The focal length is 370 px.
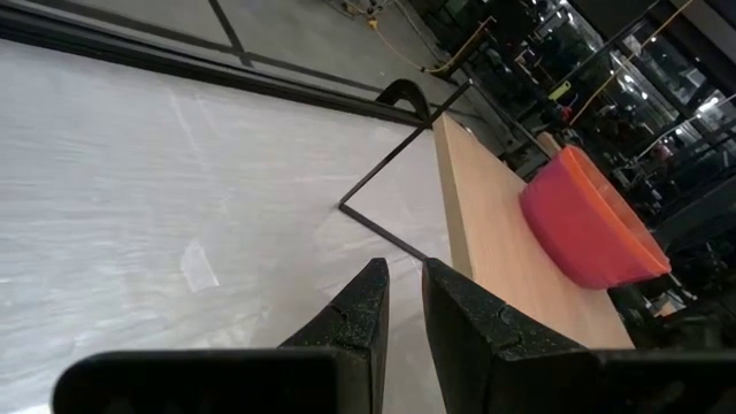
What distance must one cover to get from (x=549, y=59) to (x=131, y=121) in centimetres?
394.0

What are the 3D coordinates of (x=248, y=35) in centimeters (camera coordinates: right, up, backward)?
(-69.1, 98.6, -208.2)

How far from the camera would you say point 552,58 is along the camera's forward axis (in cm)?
347.2

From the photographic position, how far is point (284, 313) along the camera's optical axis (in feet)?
0.899

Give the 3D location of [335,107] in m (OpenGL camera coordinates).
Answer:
(-0.050, 0.140, -0.505)

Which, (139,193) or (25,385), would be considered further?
(139,193)

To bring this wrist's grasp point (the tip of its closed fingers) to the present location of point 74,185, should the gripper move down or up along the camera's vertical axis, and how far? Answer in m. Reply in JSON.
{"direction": "up", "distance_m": 0.034}

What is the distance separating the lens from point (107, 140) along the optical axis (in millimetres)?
260

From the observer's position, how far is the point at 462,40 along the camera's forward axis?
3929 mm

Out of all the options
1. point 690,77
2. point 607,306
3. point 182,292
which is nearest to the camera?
point 182,292

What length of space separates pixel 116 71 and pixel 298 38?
7.958ft

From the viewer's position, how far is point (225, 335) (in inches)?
9.30

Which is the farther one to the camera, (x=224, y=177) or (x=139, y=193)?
(x=224, y=177)

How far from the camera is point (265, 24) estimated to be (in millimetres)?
2279

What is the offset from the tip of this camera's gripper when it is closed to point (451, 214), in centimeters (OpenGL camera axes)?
(3.9, 1.7, -12.0)

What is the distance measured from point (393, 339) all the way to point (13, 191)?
282 mm

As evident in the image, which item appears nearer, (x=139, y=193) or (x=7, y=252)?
(x=7, y=252)

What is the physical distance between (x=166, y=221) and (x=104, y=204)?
0.037 m

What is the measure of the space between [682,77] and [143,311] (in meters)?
4.342

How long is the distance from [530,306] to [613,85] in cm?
393.8

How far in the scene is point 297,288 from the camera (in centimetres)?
29.5

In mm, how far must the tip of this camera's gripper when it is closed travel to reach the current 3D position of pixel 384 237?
304

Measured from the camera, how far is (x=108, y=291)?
0.679 ft

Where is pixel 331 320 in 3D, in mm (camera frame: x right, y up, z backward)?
(-7, -20, -68)

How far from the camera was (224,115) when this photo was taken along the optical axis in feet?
1.168

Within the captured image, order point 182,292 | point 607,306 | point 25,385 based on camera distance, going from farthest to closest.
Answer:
point 607,306 > point 182,292 > point 25,385

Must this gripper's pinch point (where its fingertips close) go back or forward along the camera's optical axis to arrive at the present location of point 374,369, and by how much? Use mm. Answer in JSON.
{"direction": "back", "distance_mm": 47}
